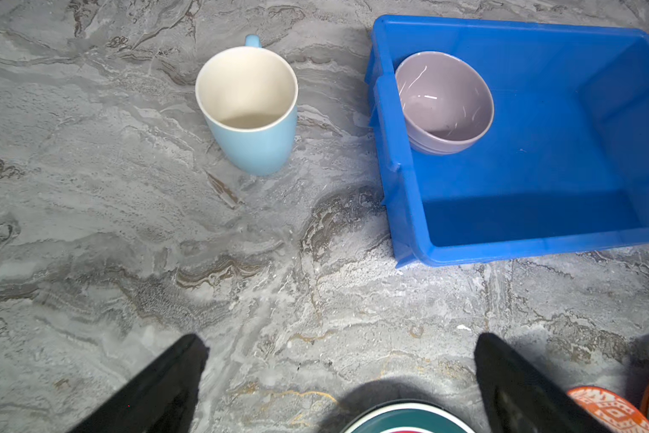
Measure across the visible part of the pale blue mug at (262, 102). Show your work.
True size ~ 8.3 cm
Edge pixels: (212, 133), (297, 82)
Size in pixels = sqrt((297 - 212)**2 + (133 - 82)**2) = 99 px
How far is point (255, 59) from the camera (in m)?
0.26
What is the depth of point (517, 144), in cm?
38.4
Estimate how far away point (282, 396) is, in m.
0.25
